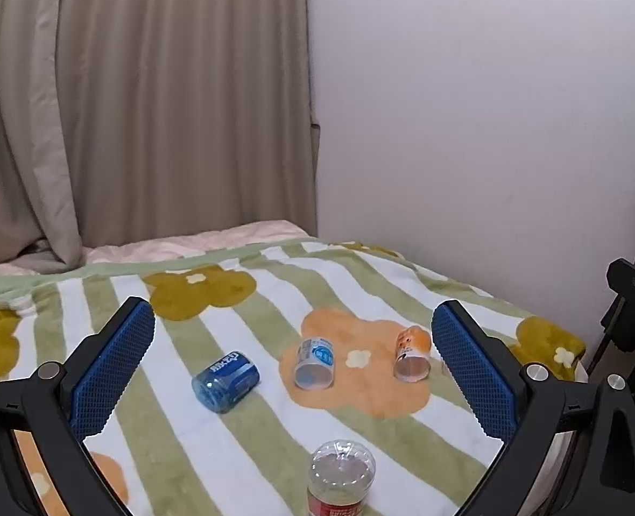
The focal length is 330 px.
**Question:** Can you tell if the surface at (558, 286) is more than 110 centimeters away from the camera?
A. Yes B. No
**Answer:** B

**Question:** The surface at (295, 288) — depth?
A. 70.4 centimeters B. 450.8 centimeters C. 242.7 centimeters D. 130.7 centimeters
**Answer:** A

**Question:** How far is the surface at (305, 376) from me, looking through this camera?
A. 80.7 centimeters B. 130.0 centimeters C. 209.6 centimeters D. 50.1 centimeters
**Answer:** D

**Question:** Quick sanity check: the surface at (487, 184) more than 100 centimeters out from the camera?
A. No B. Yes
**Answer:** A

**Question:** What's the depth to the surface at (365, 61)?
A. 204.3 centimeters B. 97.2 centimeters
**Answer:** B

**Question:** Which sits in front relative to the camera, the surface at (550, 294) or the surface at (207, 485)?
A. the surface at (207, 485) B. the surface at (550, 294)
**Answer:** A

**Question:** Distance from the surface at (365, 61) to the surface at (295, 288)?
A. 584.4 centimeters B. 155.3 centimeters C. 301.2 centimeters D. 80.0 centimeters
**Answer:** D

